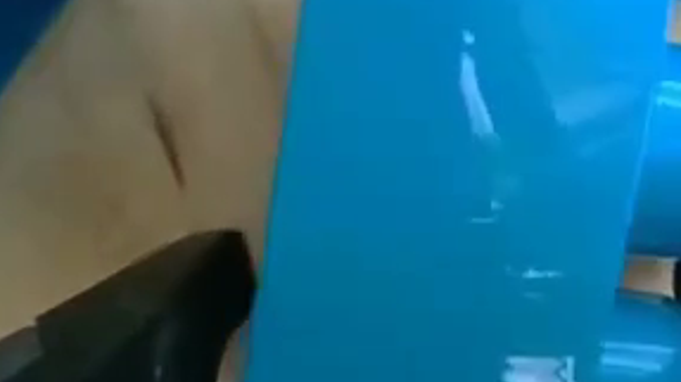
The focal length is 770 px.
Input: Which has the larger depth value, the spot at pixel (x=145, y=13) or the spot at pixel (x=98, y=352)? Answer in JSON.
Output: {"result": "spot at pixel (x=145, y=13)"}
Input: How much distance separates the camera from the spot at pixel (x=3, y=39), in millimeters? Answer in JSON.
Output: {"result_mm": 92}
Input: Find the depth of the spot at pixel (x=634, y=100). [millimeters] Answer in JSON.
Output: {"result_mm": 68}
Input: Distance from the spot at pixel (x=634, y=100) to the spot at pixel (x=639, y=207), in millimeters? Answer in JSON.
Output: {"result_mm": 11}
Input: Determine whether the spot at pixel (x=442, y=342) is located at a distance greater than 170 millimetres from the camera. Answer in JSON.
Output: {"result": false}
